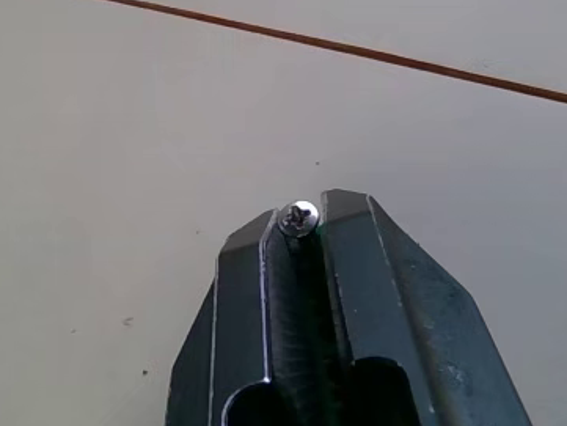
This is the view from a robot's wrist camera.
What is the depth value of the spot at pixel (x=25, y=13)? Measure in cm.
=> 20.5
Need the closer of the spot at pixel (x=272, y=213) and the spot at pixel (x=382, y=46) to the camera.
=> spot at pixel (x=272, y=213)
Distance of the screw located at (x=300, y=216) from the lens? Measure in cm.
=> 8.9
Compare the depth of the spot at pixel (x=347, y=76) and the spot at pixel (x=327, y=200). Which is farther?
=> spot at pixel (x=347, y=76)
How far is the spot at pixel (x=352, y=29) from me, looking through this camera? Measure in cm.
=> 15.4
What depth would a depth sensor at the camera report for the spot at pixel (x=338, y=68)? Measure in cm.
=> 14.8
